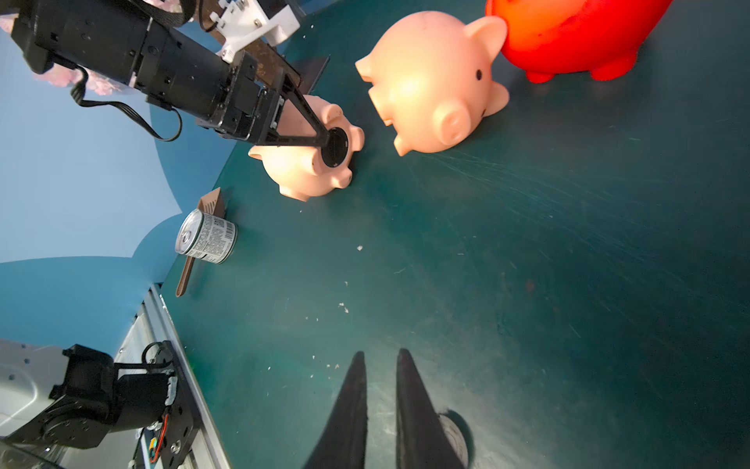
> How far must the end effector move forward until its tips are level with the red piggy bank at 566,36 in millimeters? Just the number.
162
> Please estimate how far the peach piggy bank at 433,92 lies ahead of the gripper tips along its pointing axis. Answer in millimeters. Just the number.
170
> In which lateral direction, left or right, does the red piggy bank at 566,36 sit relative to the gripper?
right
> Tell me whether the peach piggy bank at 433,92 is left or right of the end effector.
right
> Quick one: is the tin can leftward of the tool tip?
Yep.
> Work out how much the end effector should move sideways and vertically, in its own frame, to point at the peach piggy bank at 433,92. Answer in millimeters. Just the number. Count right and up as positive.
(46, 79)
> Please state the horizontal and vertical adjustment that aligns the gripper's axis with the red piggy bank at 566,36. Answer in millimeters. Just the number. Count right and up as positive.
(136, 113)
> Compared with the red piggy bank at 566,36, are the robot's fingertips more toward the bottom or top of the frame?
Bottom.
